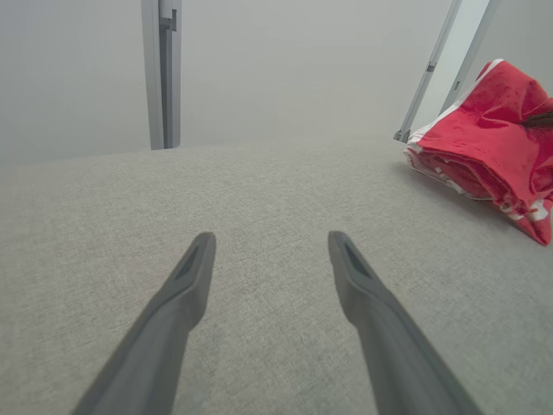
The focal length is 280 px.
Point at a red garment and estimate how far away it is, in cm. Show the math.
Position in the image: (506, 164)
Opposite edges: (474, 198), (543, 89)
Apparent size = √((543 − 474)² + (198 − 89)²) = 129 px
Actual size ≈ 13.4 cm
Distance from the camera = focal length × actual size / apparent size = 280 × 13.4 / 129 = 29.1 cm
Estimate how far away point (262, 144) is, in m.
0.40
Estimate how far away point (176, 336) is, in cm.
6.9
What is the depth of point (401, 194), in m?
0.30
